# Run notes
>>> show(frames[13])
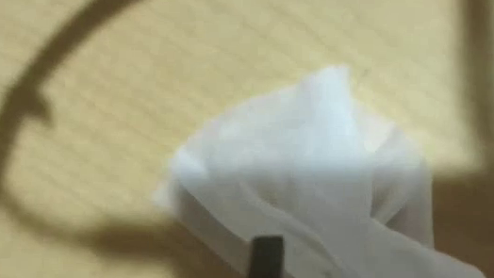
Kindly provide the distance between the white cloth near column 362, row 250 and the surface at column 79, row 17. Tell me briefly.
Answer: Estimated: 5.0 inches.
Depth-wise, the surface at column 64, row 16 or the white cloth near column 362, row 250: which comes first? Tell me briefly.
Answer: Closer: the white cloth near column 362, row 250
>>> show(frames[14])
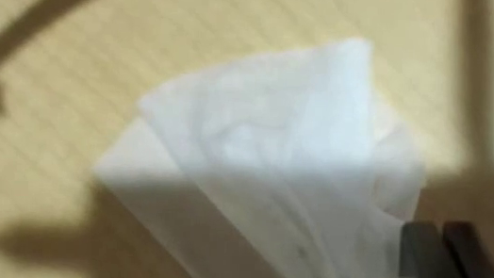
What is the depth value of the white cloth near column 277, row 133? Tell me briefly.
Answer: Looks like 7.9 inches.
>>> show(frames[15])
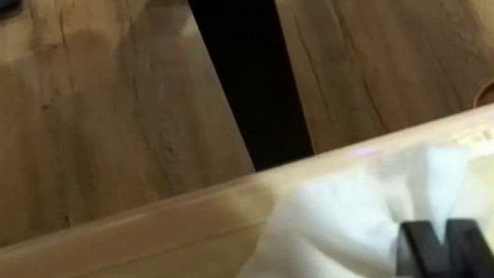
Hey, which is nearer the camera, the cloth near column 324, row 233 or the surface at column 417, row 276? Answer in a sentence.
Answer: The surface at column 417, row 276 is closest.
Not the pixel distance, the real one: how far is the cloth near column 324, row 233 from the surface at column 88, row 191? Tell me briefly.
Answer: Straight line: 42.0 inches.
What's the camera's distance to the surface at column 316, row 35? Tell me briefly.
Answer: Roughly 51.1 inches.
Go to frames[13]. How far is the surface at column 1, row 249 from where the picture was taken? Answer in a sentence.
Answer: I'd estimate 9.9 inches.
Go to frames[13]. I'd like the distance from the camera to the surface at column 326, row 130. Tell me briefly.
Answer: Close to 8.2 inches.
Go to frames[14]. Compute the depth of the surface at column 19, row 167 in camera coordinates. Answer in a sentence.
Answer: The camera is 8.9 inches from the surface at column 19, row 167.
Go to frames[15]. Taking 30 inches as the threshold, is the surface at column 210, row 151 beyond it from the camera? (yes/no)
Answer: Yes.
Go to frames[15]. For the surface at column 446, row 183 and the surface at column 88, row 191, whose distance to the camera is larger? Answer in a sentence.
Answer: It would be the surface at column 88, row 191.
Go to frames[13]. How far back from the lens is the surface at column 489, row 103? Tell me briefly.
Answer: 7.8 inches.
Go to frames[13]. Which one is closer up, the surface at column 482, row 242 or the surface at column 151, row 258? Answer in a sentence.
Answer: The surface at column 482, row 242 is closer.
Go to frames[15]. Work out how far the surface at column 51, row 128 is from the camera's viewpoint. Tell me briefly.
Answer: About 51.3 inches.
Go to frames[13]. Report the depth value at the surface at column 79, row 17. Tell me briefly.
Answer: 9.8 inches from the camera.
